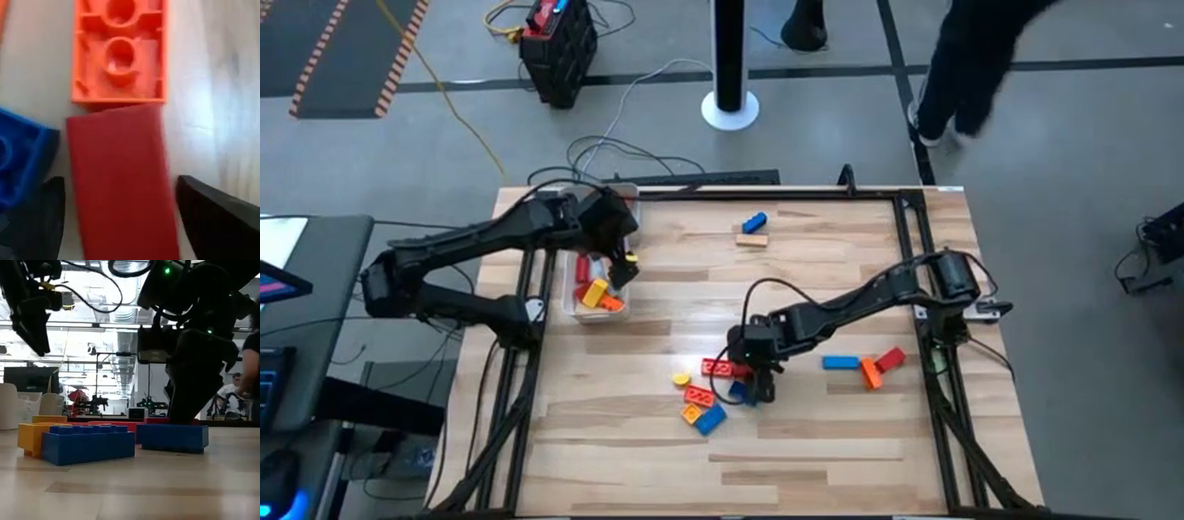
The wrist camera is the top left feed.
Query: What depth would a depth sensor at the camera report for the orange block at (119, 43)?
Result: 8.8 centimetres.
Query: What is the distance between the orange block at (119, 43) and the red bar block at (121, 210), measured point to point?
Result: 5.0 centimetres.
Query: The surface at (237, 34) vs the red bar block at (121, 210): is the first one nearer the camera?
Result: No.
Query: How far away does the surface at (138, 16) sit from the point where this was shot?
Result: 8.7 centimetres.
Query: Does the surface at (132, 80) lie beyond 5 centimetres of the camera?
Result: Yes.
Query: Next, the distance between the surface at (132, 80) and the surface at (36, 127).
Result: 3.6 centimetres.
